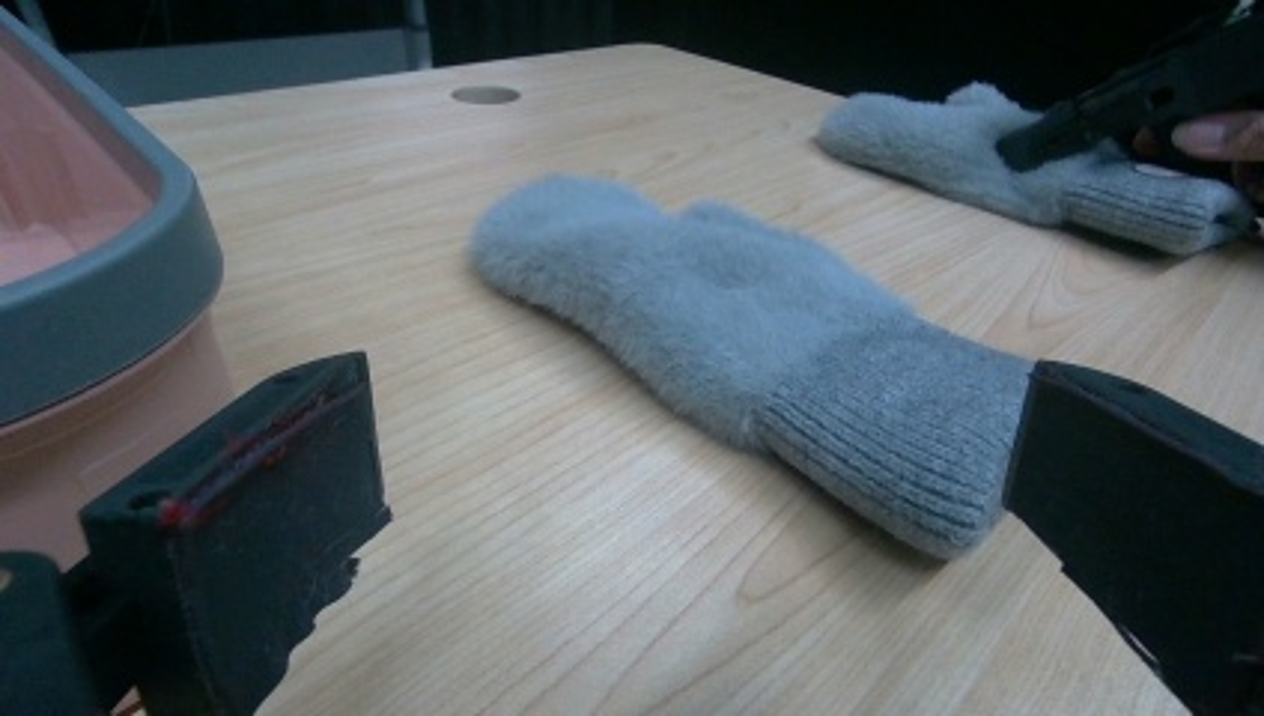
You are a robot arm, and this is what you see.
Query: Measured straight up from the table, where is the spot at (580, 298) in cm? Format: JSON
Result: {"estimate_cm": 1.6}
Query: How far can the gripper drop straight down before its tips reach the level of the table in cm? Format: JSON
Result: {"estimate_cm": 6.2}
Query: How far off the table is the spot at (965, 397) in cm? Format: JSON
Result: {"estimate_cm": 3.3}
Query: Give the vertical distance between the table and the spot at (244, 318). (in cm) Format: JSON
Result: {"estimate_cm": 0.0}
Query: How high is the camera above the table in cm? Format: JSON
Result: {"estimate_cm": 13.5}
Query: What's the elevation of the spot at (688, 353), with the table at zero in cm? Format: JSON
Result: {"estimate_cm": 1.9}
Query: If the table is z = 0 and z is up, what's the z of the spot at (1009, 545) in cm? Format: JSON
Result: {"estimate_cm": 0.0}
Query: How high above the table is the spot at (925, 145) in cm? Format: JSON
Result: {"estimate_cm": 2.4}
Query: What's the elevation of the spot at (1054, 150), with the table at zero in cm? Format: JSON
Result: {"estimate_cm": 3.5}
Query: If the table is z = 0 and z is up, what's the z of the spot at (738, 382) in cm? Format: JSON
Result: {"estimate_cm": 1.9}
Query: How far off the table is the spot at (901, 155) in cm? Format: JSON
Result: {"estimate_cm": 1.5}
